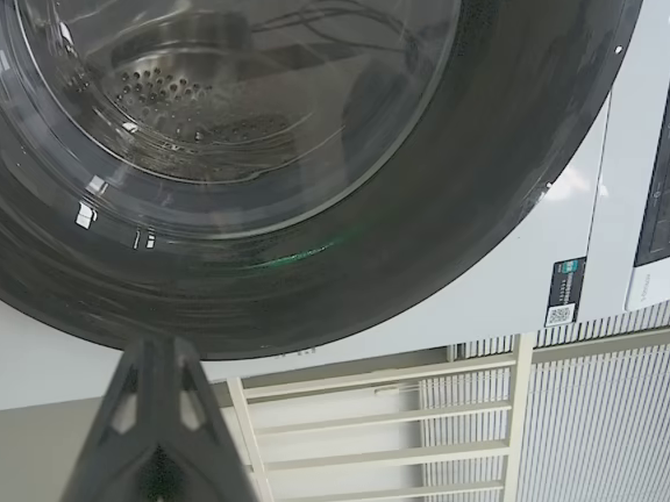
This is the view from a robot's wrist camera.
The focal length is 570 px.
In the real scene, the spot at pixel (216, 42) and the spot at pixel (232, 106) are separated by two inches, point to point.
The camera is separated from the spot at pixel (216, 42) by sixteen inches.
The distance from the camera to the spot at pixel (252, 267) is eighteen inches.
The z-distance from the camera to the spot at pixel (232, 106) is seventeen inches.
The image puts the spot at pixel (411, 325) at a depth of nineteen inches.
